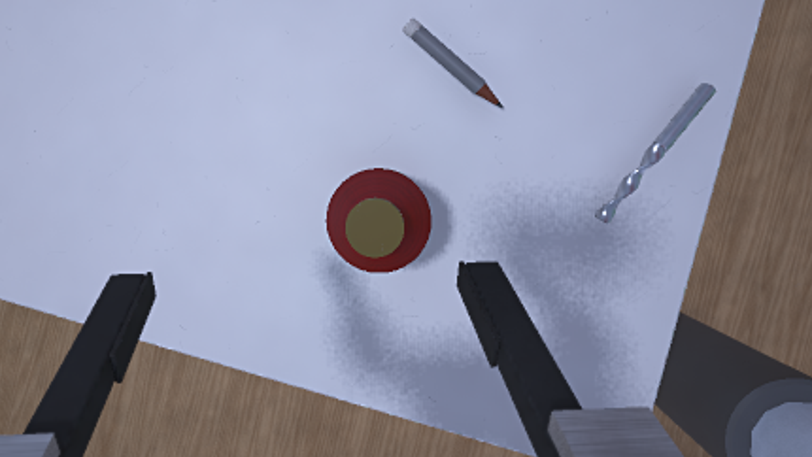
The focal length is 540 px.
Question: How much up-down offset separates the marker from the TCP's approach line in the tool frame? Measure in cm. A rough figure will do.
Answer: In the wrist camera image, the vertical offset of the marker from the gripper's pointing line is 2 cm up.

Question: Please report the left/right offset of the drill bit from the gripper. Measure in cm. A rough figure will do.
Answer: The left/right gap between the gripper fingers and the drill bit measures 25 cm right.

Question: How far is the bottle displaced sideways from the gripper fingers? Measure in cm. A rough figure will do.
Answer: The lateral move that lines the hand up with the bottle is 4 cm right.

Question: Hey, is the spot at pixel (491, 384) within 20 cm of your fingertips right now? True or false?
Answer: false

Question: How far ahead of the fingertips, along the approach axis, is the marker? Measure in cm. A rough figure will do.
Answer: Along the gripper's pointing direction, the marker lies ahead of the fingertips by 23 cm.

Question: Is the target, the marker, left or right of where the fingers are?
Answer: For alignment with the marker, the direction of travel is right.

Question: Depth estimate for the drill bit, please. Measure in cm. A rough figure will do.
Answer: The drill bit sits 38 cm from the camera.

